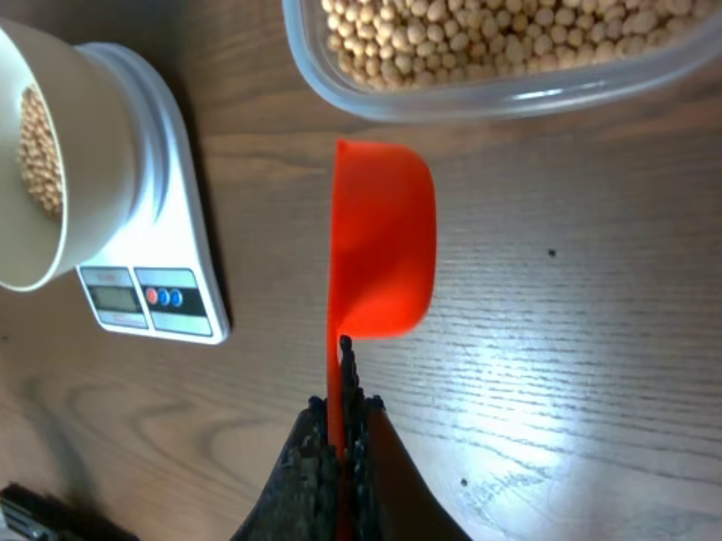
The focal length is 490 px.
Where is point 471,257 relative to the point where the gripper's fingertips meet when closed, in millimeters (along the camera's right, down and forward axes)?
(64, -41, 167)

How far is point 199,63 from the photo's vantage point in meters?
0.308

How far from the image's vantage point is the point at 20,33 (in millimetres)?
243

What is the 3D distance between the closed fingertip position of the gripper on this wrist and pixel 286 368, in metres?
0.257

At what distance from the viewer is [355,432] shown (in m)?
0.080

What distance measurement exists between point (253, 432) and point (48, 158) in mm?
257

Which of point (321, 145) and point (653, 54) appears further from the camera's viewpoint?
point (321, 145)

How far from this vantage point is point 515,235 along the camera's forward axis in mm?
248

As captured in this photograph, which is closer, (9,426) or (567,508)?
(567,508)

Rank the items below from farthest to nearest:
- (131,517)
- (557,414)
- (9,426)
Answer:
1. (9,426)
2. (131,517)
3. (557,414)

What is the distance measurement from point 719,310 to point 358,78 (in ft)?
0.599

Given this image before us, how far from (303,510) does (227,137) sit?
0.289m

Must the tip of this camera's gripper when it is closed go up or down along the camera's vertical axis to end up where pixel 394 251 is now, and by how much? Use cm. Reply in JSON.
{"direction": "up", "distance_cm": 3.9}

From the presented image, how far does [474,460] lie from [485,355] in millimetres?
70

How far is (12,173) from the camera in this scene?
348 mm

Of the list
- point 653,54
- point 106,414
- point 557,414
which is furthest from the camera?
point 106,414

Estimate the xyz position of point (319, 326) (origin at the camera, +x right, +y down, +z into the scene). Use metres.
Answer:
(-0.028, 0.037, 0.321)

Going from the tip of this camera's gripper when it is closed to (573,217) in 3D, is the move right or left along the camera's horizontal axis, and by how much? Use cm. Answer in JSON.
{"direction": "right", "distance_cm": 10.6}

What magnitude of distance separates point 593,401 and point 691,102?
14.3 centimetres

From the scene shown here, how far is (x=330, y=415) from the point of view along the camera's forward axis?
0.087 meters

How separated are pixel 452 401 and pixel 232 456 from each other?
210mm

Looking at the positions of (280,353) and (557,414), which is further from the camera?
(280,353)

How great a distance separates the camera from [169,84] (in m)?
0.325

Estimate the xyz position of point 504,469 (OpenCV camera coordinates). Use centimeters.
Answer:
(8.2, 11.5, 28.7)

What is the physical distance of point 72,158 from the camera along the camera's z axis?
246mm

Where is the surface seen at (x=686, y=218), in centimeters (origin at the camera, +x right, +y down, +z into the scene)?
(13.7, -2.2, 21.4)

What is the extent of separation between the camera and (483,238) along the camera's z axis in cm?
25.6
